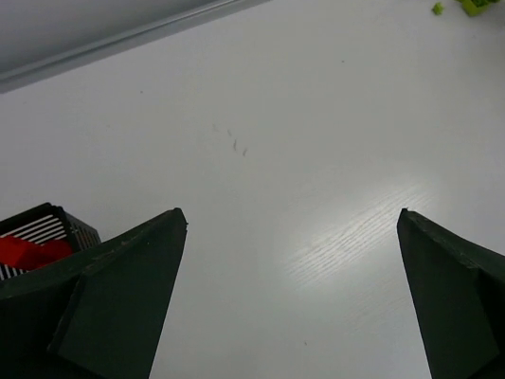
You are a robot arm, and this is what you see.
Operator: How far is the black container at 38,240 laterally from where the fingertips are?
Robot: left by 27.8 cm
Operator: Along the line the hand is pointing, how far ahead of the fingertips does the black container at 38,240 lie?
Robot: roughly 11.8 cm
